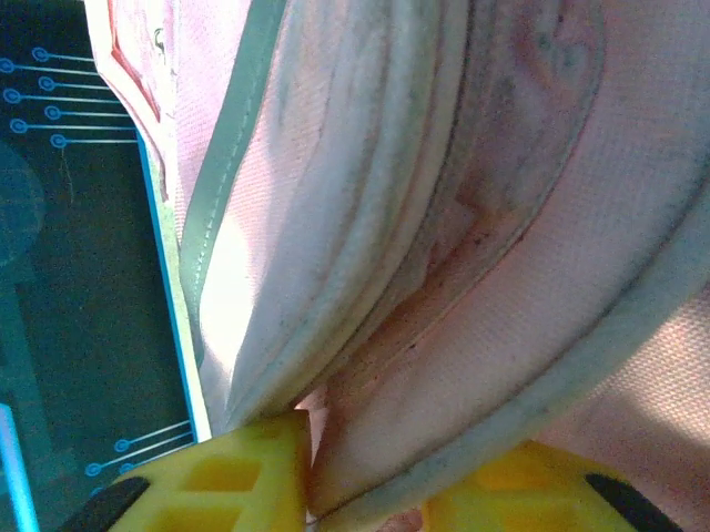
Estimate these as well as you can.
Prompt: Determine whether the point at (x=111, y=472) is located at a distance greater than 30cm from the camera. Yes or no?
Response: Yes.

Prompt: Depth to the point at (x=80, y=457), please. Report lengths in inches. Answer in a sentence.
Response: The camera is separated from the point at (x=80, y=457) by 23.3in.

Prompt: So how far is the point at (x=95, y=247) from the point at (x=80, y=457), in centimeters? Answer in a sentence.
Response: A string stretched from the point at (x=95, y=247) to the point at (x=80, y=457) would measure 29.0cm.

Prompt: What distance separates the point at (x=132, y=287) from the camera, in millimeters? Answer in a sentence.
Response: Measured from the camera, the point at (x=132, y=287) is 631mm away.

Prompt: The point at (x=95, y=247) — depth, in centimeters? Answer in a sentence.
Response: The camera is separated from the point at (x=95, y=247) by 60.2cm.

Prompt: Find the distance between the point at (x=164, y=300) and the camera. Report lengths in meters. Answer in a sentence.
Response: The estimated depth of the point at (x=164, y=300) from the camera is 0.660m.

